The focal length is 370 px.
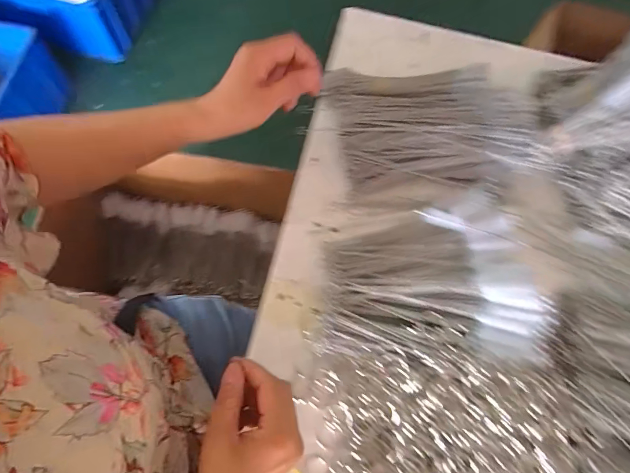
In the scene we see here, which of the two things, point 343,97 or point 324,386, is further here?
point 343,97

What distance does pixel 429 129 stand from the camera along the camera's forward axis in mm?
439

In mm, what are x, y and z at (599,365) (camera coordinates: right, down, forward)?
(274, 124, 360)

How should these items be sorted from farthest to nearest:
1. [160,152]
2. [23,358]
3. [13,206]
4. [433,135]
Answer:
[433,135] > [160,152] > [13,206] > [23,358]

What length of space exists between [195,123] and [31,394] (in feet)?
0.85

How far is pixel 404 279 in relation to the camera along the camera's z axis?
1.261 ft

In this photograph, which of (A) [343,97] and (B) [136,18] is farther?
(B) [136,18]

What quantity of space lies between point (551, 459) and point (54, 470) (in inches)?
14.53

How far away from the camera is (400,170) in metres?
0.43

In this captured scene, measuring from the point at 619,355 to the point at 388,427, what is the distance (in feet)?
0.77

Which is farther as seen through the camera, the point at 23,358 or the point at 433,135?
the point at 433,135

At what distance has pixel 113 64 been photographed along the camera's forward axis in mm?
1381

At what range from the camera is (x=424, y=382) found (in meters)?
0.35

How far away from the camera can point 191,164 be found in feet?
2.63

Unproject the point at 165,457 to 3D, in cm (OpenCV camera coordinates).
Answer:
(-11.7, 17.2, 29.1)

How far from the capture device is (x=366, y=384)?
1.180ft

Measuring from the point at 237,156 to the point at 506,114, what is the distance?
0.48 meters

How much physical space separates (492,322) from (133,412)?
31.2 centimetres

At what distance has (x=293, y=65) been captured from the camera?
1.140ft

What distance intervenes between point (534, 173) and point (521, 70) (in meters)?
0.18

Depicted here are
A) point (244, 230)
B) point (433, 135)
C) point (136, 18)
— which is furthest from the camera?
point (136, 18)

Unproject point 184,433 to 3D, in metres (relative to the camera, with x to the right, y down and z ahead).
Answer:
(-0.124, 0.186, 0.353)

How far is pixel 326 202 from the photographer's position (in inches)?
17.24
